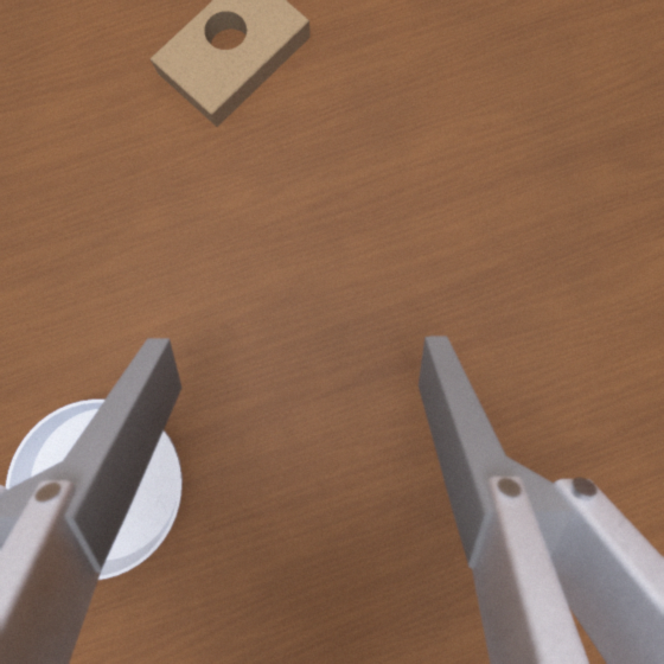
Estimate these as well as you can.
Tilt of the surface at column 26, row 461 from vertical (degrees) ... 18 degrees
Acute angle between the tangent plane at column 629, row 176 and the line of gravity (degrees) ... 90 degrees
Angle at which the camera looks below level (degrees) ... 83 degrees
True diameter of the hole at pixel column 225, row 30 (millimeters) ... 20 millimetres
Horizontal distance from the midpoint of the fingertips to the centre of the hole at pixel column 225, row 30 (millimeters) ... 161 millimetres
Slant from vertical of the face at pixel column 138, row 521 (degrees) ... 90 degrees
